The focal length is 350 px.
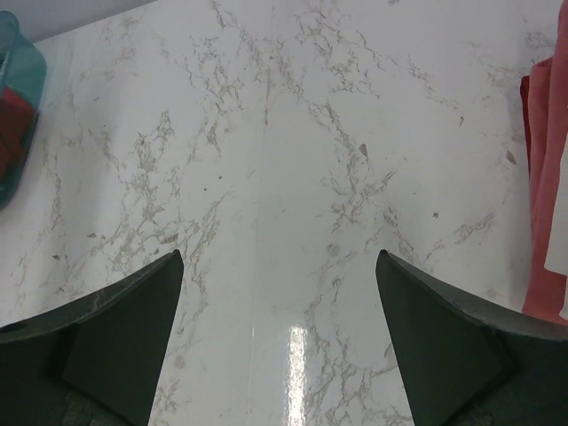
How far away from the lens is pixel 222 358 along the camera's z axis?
338 mm

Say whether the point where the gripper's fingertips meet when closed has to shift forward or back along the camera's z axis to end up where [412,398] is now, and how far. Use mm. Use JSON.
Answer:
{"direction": "back", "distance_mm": 37}

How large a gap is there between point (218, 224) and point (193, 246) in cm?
3.8

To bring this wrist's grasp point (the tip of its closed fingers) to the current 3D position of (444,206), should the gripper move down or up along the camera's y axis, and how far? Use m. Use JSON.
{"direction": "up", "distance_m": 0.027}

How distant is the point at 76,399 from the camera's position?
0.074m

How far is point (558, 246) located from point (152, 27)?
589 millimetres

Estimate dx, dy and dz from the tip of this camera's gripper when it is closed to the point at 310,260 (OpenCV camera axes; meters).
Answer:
(0.029, 0.024, 0.187)

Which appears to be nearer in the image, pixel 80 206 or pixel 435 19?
pixel 435 19

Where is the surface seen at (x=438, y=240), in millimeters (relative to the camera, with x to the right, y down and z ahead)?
(136, 23, 300)

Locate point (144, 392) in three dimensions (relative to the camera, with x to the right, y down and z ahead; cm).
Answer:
(-4.4, 5.7, 11.0)

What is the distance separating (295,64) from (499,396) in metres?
0.411

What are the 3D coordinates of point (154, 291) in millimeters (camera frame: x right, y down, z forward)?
(-44, 27, 119)

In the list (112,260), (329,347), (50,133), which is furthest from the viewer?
(50,133)

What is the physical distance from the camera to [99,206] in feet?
1.516

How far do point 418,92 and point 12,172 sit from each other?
0.586 meters

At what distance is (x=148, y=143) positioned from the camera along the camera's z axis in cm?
46.4

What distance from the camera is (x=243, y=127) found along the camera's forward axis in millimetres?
415

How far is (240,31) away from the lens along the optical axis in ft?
1.531

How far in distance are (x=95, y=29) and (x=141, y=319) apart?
66.7cm

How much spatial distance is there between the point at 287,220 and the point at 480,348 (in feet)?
0.944

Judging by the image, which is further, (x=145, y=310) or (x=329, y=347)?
(x=329, y=347)

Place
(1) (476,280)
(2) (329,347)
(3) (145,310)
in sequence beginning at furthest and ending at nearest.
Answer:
(2) (329,347) → (1) (476,280) → (3) (145,310)

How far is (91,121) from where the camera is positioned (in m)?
0.523

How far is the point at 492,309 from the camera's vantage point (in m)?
0.087

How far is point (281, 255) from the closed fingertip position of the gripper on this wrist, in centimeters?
20.0

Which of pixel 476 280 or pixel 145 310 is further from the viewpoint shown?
pixel 476 280

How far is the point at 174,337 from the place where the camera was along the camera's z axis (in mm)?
363
